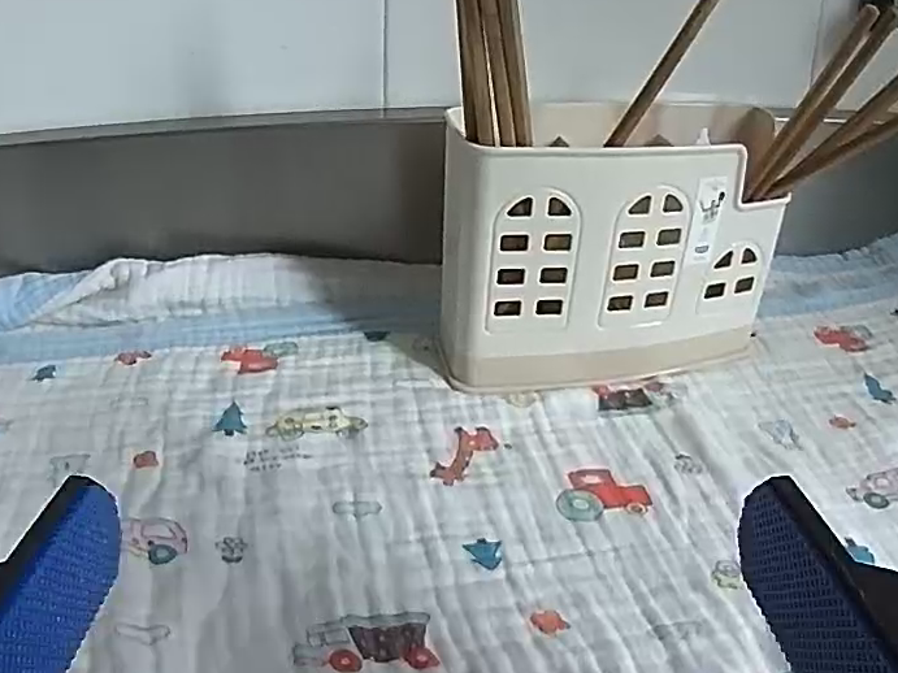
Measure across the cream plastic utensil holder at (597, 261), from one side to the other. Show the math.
True size ≈ 15.4 cm
Edges: (614, 104), (614, 380)
Size in the image = 380 − 104 = 276 px
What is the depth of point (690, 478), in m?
0.367
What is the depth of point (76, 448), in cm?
37.1
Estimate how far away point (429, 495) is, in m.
0.357
